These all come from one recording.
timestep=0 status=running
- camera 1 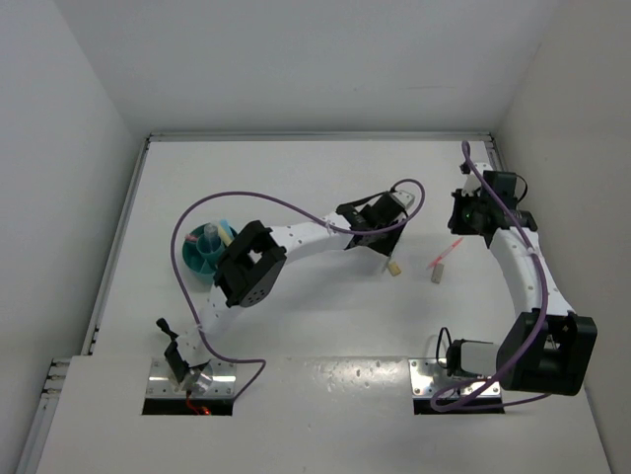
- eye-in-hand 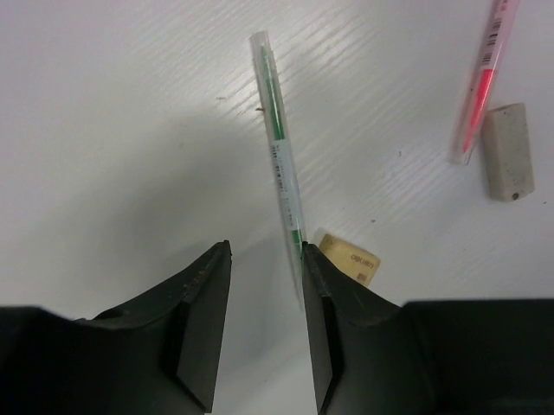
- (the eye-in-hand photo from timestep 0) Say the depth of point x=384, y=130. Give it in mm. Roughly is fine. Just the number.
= 187
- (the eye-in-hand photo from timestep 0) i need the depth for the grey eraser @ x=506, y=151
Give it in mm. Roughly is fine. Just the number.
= 191
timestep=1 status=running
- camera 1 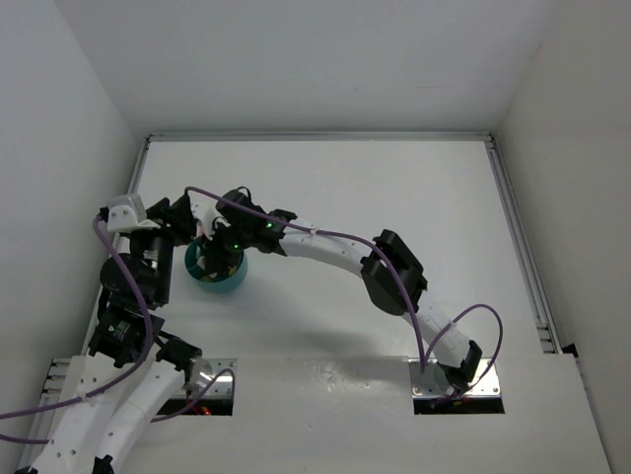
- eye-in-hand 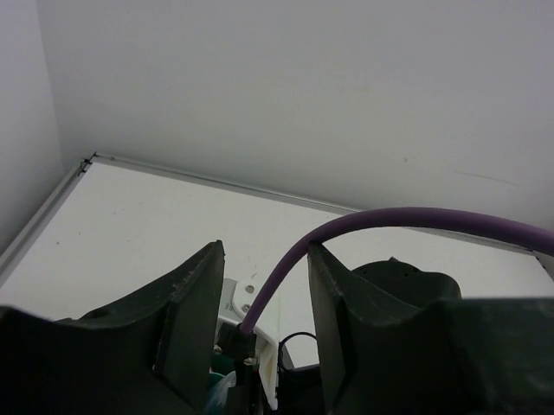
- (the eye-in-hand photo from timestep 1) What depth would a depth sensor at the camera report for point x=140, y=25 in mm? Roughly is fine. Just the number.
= 586
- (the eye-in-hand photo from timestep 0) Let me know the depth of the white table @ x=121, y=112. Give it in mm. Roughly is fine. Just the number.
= 164
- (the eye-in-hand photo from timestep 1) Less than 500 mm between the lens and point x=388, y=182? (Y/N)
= N.
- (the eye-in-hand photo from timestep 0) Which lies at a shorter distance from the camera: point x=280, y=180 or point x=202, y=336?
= point x=202, y=336
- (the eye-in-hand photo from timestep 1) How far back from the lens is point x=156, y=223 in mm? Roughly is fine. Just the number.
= 608
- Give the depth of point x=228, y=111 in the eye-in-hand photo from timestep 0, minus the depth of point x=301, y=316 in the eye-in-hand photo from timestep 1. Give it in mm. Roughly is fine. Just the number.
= -375
